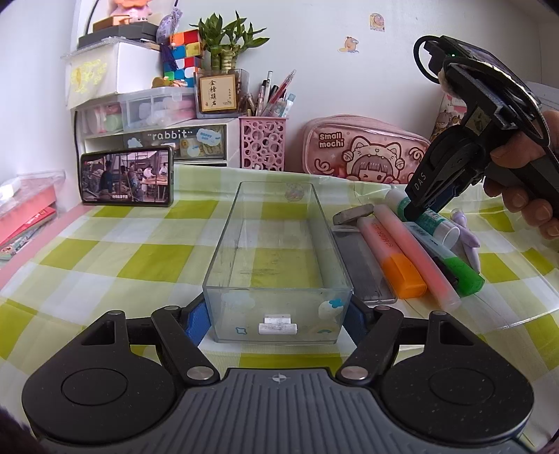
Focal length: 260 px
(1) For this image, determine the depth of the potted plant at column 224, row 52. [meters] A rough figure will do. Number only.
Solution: 0.32
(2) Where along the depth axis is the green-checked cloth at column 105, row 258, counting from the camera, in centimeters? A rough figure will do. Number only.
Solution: 20
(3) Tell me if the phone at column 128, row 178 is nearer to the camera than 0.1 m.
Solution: no
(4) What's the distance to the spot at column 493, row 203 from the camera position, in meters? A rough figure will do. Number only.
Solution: 0.30
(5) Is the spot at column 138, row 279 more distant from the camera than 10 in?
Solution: no
